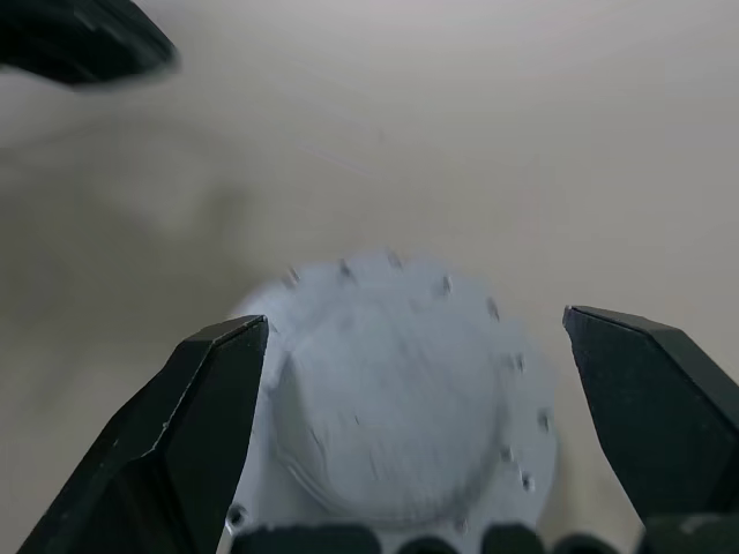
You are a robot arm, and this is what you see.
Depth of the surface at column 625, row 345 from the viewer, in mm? The surface at column 625, row 345 sits about 81 mm away.
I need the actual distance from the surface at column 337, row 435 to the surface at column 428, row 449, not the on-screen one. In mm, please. roughly 21 mm
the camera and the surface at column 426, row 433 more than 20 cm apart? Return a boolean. false
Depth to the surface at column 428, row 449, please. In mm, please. 105 mm.
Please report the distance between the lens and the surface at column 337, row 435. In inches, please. 4.2 in from the camera.
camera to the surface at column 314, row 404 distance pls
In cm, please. I'd estimate 11.0 cm.
